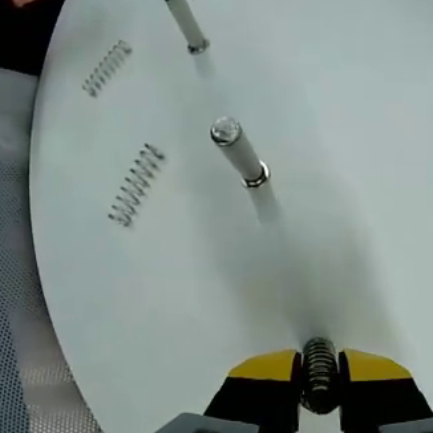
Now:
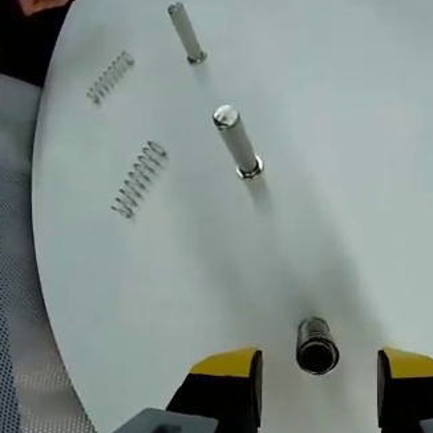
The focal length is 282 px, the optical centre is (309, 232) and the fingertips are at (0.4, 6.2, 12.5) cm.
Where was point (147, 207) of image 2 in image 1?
[146, 214]
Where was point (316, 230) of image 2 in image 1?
[327, 234]
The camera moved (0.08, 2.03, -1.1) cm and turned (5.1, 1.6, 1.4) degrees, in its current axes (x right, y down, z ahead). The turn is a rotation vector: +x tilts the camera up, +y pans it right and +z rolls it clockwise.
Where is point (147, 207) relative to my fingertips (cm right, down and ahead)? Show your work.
In image 1: (146, 214)
Lens distortion: significant, but it mostly cancels in the depth
Without the rotation = (146, 214) rotated by (-5.1, -1.6, -1.4) degrees = (135, 243)
Shift in y = 243 − 207 = 36 px
Pixels from centre = 243 − 232 = 11 px
Depth = (focal length × move down − pixels from centre × move ahead) / shift = (282 × 2.03 − 11 × (-1.1)) / 36 = (572.46 − (-12.1)) / 36 = 584.56 / 36 = 16.2 cm
Right of the camera ≈ -10.6 cm
Down from the camera ≈ -1.6 cm
Offset = (right, down, depth) − fingertips = (-10.6, -1.6, 16.2) − (0.4, 6.2, 12.5) = (-11.0, -7.8, 3.7) cm
Is that point where the fingertips would close? no
